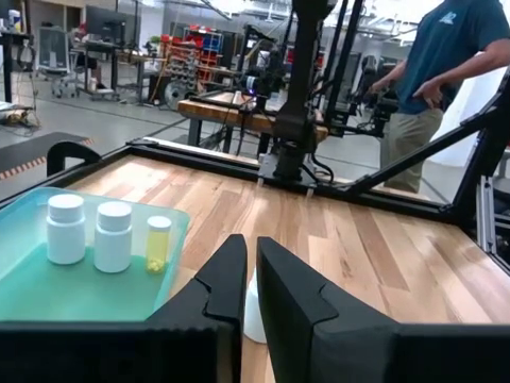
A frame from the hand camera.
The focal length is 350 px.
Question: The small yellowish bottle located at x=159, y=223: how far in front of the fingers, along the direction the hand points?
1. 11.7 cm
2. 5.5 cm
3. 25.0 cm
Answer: 3

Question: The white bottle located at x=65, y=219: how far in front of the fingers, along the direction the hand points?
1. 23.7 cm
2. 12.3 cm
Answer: 1

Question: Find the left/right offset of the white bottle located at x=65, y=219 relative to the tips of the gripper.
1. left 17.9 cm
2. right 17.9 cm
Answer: 1

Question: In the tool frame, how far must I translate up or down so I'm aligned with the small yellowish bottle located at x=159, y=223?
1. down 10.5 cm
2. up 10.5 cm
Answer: 1

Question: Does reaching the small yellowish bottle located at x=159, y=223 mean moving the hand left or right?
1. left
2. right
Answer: 1

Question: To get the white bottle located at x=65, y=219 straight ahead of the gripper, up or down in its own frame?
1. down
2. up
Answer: 1

